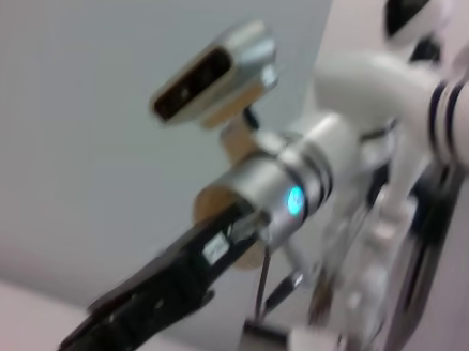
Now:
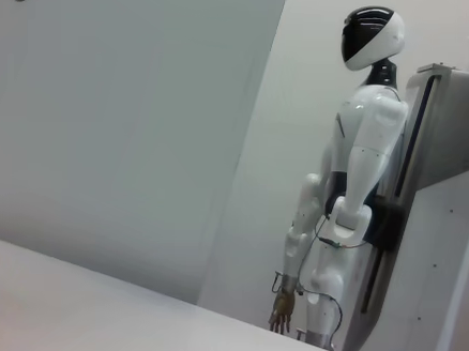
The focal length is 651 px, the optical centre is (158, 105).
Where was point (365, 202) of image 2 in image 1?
[409, 196]
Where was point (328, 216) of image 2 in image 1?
[369, 211]
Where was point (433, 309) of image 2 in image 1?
out of view
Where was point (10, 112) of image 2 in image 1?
[31, 149]
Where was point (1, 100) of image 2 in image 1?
[21, 135]
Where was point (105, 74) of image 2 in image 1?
[131, 107]
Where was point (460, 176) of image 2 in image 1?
out of view
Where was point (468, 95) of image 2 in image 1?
out of view
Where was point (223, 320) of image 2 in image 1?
out of view
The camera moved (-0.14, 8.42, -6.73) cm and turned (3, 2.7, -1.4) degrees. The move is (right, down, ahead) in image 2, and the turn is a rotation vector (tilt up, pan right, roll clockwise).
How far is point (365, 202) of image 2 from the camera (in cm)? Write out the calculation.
Match in image 1: (409, 196)
Lens distortion: small
Corrected for the turn = (409, 196) rotated by (-3, -2.7, 1.4) degrees = (374, 235)
Disparity in y = 235 - 202 = 33 px
Pixels from centre = 235 - 105 = 130 px
Depth = (focal length * move down - pixels from centre * move ahead) / disparity = (651 * 8.42 - 130 * (-6.73)) / 33 = (5481.42 - (-874.9)) / 33 = 6356.32 / 33 = 192.6 cm
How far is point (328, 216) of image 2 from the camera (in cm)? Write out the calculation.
Match in image 1: (369, 211)
Lens distortion: small
Corrected for the turn = (369, 211) rotated by (-3, -2.7, 1.4) degrees = (334, 249)
Disparity in y = 249 - 216 = 33 px
Pixels from centre = 249 - 105 = 144 px
Depth = (focal length * move down - pixels from centre * move ahead) / disparity = (651 * 8.42 - 144 * (-6.73)) / 33 = (5481.42 - (-969.12)) / 33 = 6450.54 / 33 = 195.5 cm
